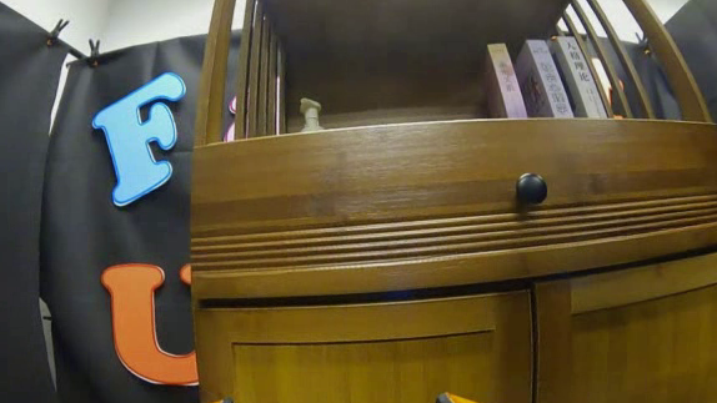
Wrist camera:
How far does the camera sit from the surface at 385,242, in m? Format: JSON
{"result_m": 0.307}
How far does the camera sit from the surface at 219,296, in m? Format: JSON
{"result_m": 0.293}
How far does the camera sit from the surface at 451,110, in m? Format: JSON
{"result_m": 0.827}
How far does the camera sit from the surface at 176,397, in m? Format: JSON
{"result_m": 0.720}
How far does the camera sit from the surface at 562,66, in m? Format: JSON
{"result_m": 0.635}
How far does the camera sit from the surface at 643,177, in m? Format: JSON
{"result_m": 0.311}
